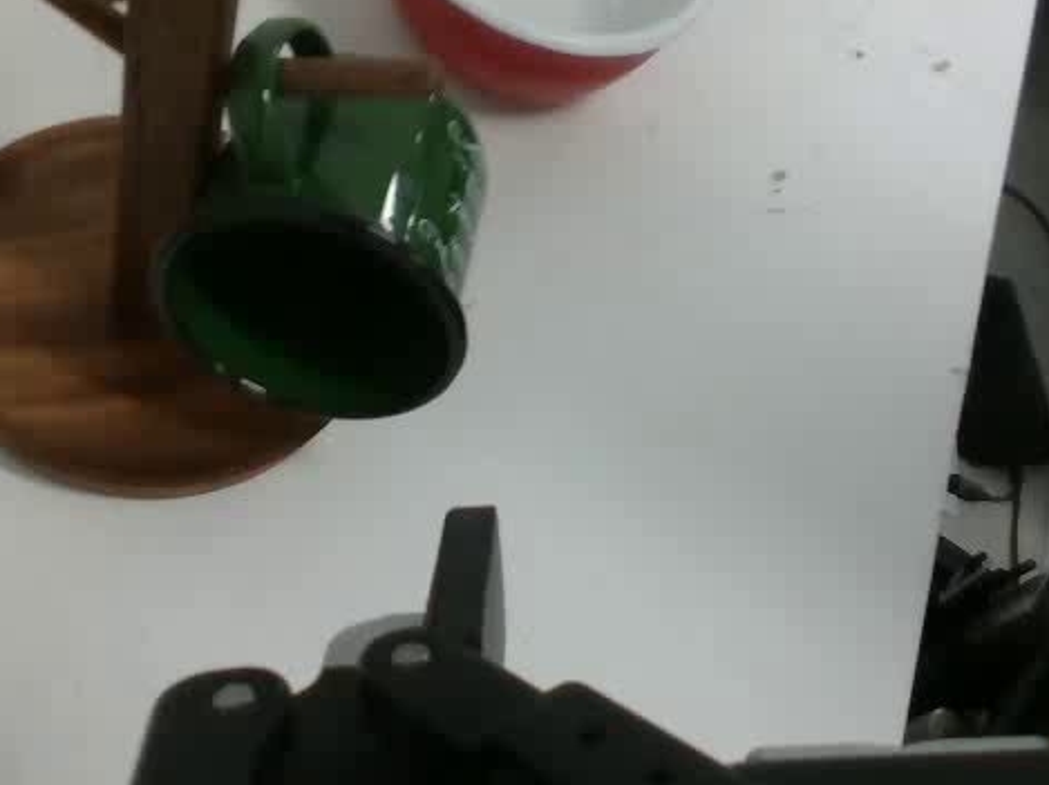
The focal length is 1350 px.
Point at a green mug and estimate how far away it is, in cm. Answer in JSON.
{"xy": [314, 273], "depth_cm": 44.5}
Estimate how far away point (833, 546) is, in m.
0.53
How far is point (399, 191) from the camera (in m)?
0.38
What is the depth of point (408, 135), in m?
0.39
